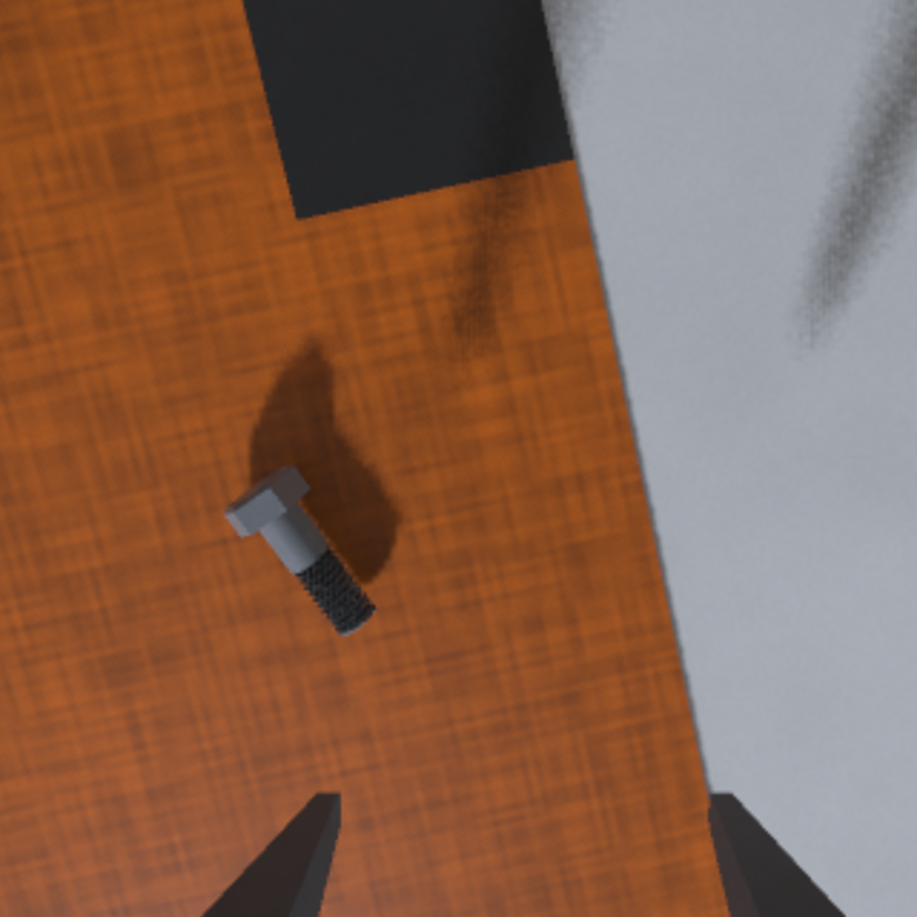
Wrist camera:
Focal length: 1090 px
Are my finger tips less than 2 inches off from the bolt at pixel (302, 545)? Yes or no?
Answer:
yes
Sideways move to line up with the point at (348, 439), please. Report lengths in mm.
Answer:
23 millimeters to the left
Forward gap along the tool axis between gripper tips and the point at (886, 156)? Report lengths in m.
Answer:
0.031 meters
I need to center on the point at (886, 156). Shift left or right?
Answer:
right
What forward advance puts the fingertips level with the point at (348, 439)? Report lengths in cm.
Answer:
2.7 centimeters
